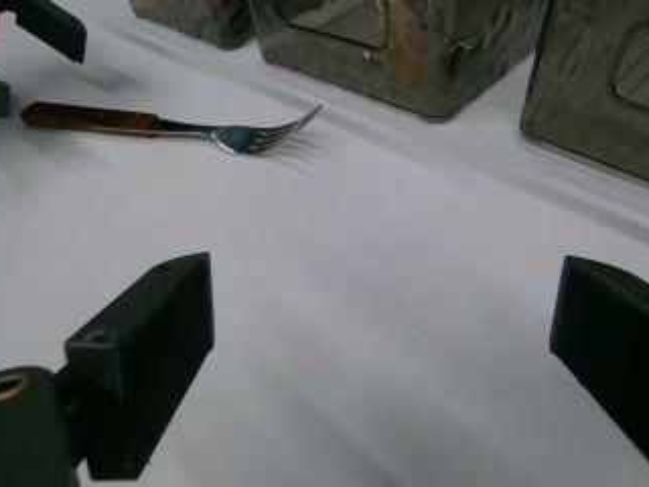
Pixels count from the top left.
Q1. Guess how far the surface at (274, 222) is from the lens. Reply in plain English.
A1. 19.5 centimetres.

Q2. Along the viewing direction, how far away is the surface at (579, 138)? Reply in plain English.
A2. The surface at (579, 138) sits about 18.8 centimetres away.

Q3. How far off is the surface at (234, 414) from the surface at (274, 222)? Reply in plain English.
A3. About 8.5 centimetres, straight-line.

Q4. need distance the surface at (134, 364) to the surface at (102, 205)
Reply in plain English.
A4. Somewhere around 18.0 centimetres.

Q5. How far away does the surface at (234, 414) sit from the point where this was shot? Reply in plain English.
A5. 13.9 centimetres, roughly.

